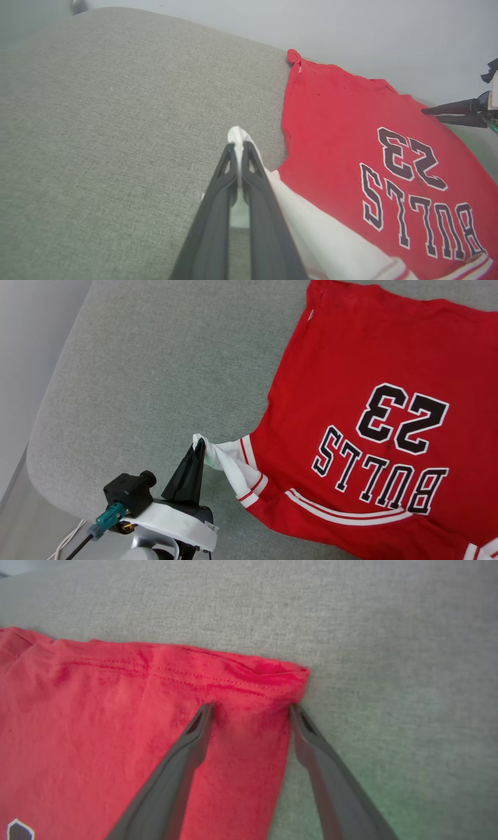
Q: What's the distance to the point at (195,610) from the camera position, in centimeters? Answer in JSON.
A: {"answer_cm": 12.5}
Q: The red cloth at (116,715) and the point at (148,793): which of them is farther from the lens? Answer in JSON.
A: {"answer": "red cloth at (116,715)"}
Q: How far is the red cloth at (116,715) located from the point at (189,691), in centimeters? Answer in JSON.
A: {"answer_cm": 5.6}
